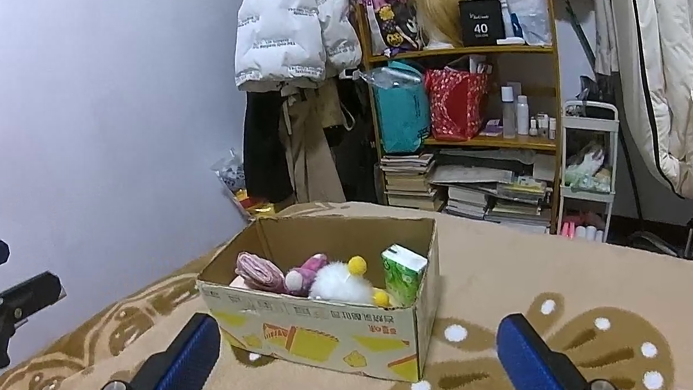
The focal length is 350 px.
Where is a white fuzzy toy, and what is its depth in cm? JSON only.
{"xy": [339, 283], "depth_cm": 29.2}
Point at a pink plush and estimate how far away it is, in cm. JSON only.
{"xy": [299, 277], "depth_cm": 36.0}
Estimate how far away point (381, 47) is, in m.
1.149
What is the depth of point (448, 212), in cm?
129.8
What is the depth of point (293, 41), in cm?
96.4
